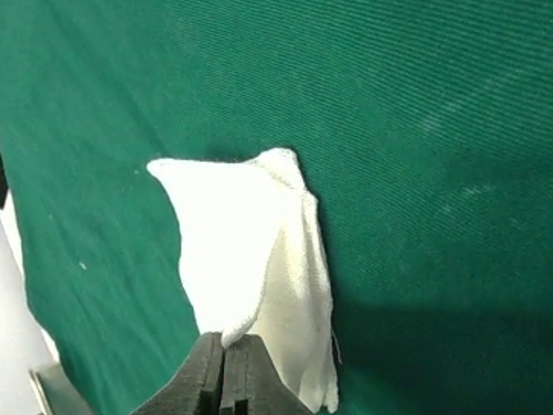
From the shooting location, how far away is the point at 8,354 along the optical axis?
84.0 cm

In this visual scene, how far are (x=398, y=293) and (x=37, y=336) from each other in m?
0.85

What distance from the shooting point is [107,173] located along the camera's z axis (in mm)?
264

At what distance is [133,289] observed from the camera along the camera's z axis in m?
0.29

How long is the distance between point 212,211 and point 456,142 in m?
0.08

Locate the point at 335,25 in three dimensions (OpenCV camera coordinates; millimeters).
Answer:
(10, -31, 108)

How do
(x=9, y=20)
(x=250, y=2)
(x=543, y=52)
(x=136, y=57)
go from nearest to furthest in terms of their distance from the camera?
(x=543, y=52), (x=250, y=2), (x=136, y=57), (x=9, y=20)

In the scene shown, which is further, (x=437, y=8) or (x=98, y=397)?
(x=98, y=397)

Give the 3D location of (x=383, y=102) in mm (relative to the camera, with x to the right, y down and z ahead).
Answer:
(18, -17, 104)

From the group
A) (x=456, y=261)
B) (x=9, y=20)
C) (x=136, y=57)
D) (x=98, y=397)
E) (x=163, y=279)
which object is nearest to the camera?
(x=456, y=261)

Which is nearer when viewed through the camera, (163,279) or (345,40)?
(345,40)

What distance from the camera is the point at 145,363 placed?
32.2 centimetres

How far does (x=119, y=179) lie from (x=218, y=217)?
0.356ft

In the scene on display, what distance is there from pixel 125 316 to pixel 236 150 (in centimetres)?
20.3

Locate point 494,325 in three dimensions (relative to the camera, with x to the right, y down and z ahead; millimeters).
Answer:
(35, 19, 96)

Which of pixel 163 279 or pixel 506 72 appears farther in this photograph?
pixel 163 279

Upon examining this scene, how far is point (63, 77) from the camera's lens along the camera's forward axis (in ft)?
0.91

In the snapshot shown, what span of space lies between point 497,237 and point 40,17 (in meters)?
0.25

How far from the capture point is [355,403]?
142mm

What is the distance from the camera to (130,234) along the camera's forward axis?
0.867 feet

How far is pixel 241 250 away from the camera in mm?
150

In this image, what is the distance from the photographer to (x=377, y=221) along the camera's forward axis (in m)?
0.12

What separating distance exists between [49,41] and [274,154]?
189 millimetres
